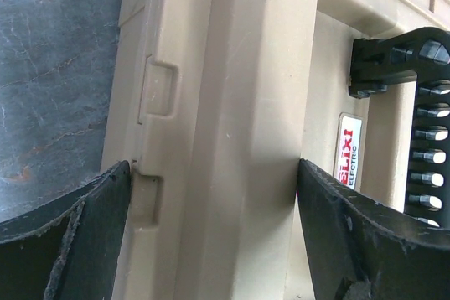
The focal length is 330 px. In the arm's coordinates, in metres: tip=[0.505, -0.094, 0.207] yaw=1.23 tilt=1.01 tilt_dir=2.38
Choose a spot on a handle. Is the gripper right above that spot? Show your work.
Handle: at (440, 59)
Where the gripper would land: (214, 169)
Offset right in the picture ~ 0.082 m
Offset up in the picture ~ 0.049 m
Picture right, in the arm's axes = (cos(yaw), sin(yaw)) = (cos(1.23), sin(1.23)) = (0.334, 0.942)
Picture up, in the arm's axes = (-sin(yaw), cos(yaw)) = (-0.942, 0.334)
Move = offset right * picture right + offset up * picture up = 0.082 * (0.334, 0.942) + 0.049 * (-0.942, 0.334) = (-0.019, 0.094) m
Target = tip + move = (0.505, -0.094) + (-0.019, 0.094) = (0.486, 0.000) m
Distance to move = sqrt((-0.019)**2 + 0.094**2) = 0.096 m
Lined up (within 0.02 m)? 0.096 >= 0.02, so no
